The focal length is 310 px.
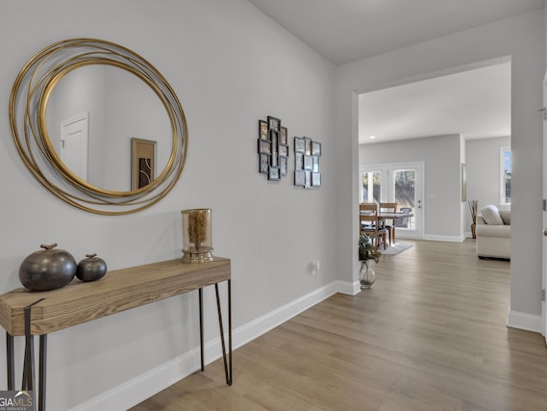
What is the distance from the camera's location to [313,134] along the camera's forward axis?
10.9ft

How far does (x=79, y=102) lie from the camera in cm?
155

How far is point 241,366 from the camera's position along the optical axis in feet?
6.99

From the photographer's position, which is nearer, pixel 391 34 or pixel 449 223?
pixel 391 34

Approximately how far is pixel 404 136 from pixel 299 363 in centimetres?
720

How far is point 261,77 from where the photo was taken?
105 inches

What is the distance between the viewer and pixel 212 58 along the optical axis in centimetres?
222

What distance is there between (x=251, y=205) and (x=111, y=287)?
1.35m

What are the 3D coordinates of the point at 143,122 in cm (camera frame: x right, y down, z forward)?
(-76, -48, 181)

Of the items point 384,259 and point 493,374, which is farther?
point 384,259

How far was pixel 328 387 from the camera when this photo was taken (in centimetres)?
187

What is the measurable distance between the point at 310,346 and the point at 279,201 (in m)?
1.25

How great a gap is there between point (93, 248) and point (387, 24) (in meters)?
3.00

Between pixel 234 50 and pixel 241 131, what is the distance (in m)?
0.62

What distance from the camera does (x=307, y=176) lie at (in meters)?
3.20

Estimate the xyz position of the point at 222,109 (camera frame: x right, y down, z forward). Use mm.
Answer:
(-379, -717, 2288)

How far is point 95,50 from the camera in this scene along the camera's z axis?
1.60 meters

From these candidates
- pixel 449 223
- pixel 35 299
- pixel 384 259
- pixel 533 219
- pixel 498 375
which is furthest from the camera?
pixel 449 223

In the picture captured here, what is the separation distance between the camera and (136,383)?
1768mm

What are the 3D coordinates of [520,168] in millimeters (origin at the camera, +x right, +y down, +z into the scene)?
(2160, -319, 2627)

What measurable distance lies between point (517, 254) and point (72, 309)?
3.26 metres

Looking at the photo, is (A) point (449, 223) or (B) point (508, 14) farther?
(A) point (449, 223)

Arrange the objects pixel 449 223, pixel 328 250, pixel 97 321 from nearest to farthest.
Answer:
pixel 97 321
pixel 328 250
pixel 449 223
